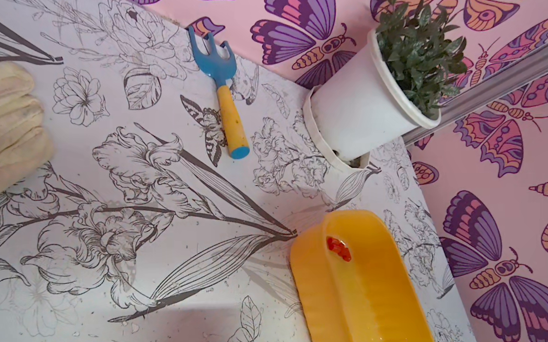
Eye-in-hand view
(1) What's the length of the vector from the spot at pixel x=537, y=139 to the spot at pixel x=93, y=210 (inches)?
Solution: 33.1
(2) For this image, determine the depth of the spot at pixel x=213, y=154. Report lengths in inches.
Solution: 15.6
(3) For the spot at pixel x=252, y=202 and the spot at pixel x=43, y=219, which is farther from the camera?
Solution: spot at pixel x=252, y=202
(4) Now find how far the spot at pixel x=252, y=202 is from the spot at pixel x=43, y=219. Report lengths in inches.
Solution: 9.6
(5) Estimate the distance between the camera and the spot at pixel x=104, y=253. Report lengths in inches.
Solution: 9.7
(6) For this image, determine the depth of the spot at pixel x=93, y=210. Report lengths in inches.
Solution: 10.1
